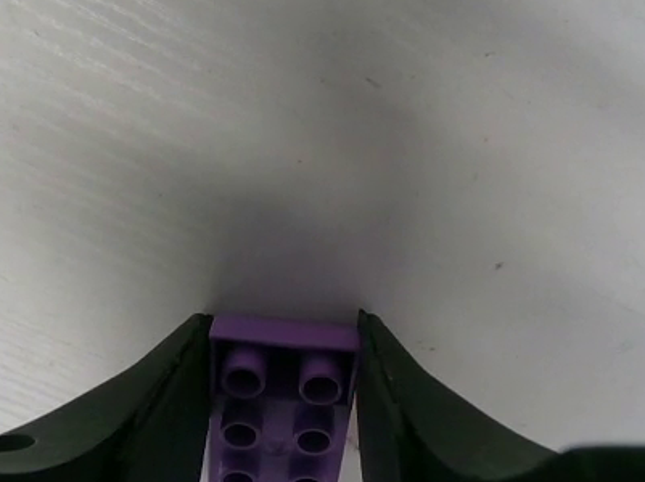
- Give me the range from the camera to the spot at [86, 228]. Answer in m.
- It's 0.136 metres away.
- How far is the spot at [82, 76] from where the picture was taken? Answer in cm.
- Maybe 11.8 centimetres.
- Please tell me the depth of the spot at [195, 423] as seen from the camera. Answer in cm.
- I'd say 11.7 centimetres.
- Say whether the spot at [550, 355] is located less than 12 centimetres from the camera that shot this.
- no
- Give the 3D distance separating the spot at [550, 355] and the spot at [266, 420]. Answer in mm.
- About 70 millimetres, straight-line.
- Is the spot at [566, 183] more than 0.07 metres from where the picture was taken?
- yes
